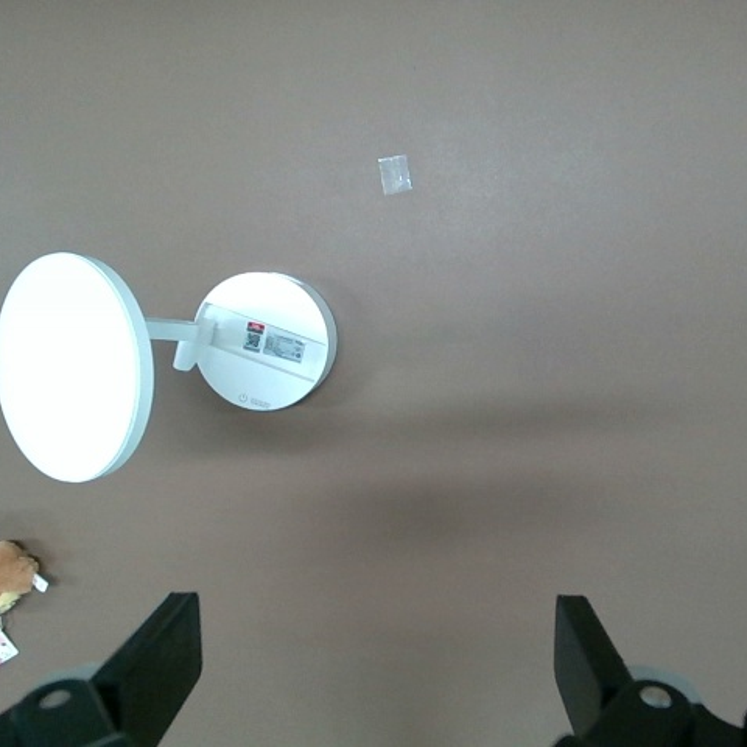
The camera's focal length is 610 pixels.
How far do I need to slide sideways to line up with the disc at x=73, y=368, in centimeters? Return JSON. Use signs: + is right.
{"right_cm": -16.3}

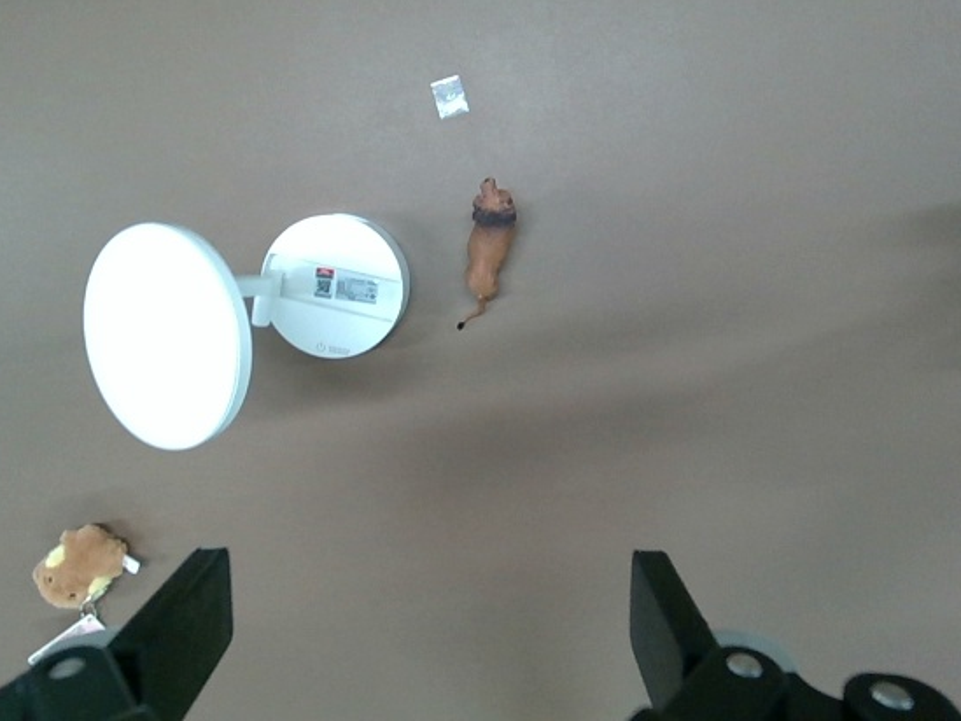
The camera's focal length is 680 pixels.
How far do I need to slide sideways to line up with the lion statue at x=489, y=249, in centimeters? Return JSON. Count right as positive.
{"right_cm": 1.9}

